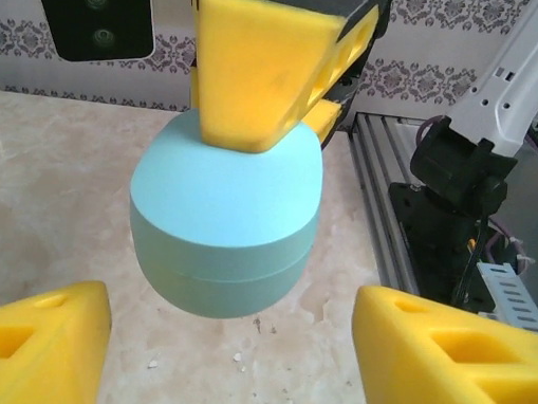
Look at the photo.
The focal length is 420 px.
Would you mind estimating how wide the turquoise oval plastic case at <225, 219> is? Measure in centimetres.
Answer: About 4 centimetres, judging by the image.
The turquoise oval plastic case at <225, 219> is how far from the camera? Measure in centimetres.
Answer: I'd say 8 centimetres.
